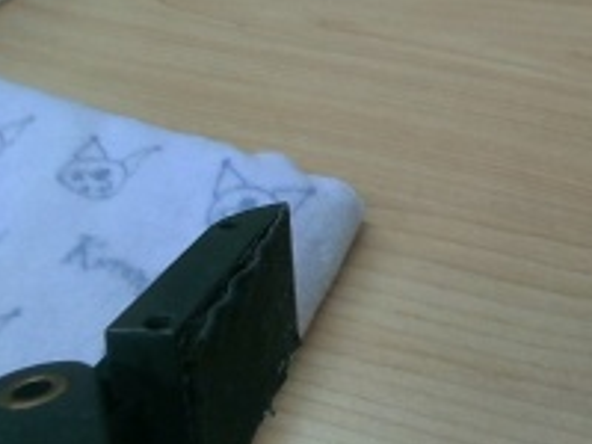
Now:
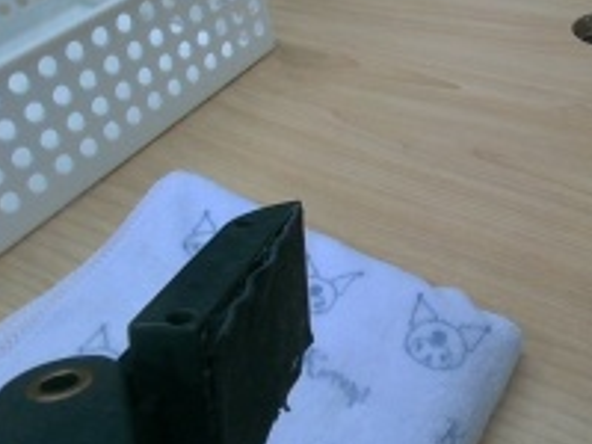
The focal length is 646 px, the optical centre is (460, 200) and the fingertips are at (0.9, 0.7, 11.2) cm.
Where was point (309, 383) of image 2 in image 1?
[84, 276]
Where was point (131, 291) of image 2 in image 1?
out of view
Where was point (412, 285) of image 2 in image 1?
[220, 153]
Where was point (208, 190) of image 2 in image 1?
out of view
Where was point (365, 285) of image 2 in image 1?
[161, 160]
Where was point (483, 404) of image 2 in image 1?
[308, 276]
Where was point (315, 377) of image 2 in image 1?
[90, 268]
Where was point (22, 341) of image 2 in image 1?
out of view
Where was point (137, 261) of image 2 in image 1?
out of view
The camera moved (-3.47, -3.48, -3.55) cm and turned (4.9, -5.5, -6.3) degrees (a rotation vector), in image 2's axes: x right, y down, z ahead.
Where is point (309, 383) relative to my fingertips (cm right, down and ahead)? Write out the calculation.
Match in image 1: (84, 276)
Lens distortion: small
Corrected for the turn = (84, 276) rotated by (-4.9, 5.5, 6.3) degrees = (151, 290)
Disparity in x = 151 - 309 = -158 px
Pixels from centre = 151 - 460 = -309 px
Depth = (focal length × move right - pixels from centre × move ahead) / disparity = (646 × (-3.47) - (-309) × (-3.55)) / (-158) = (-2241.62 - 1096.95) / (-158) = -3338.57 / (-158) = 21.1 cm
Right of the camera = (x - centre x) × depth / focal length = (309 - 460) × 21.1 / 646 = -4.9 cm
Down from the camera = (y - centre y) × depth / focal length = (383 - 200) × 21.1 / 646 = 6.0 cm
Offset = (right, down, depth) - fingertips = (-4.9, 6.0, 21.1) - (0.9, 0.7, 11.2) = (-5.8, 5.3, 9.9) cm
Is that point where the fingertips would close? no
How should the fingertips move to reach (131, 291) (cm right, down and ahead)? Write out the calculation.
Match in image 1: out of view, so can't triangulate
Depth ≈ 24.1 cm
Right of the camera = (x - centre x) × depth / focal length = (131 - 460) × 24.1 / 646 = -12.3 cm
Down from the camera = (y - centre y) × depth / focal length = (291 - 200) × 24.1 / 646 = 3.4 cm
Offset = (right, down, depth) - fingertips = (-12.3, 3.4, 24.1) - (0.9, 0.7, 11.2) = (-13.2, 2.7, 12.9) cm
Is that point where the fingertips would close? no
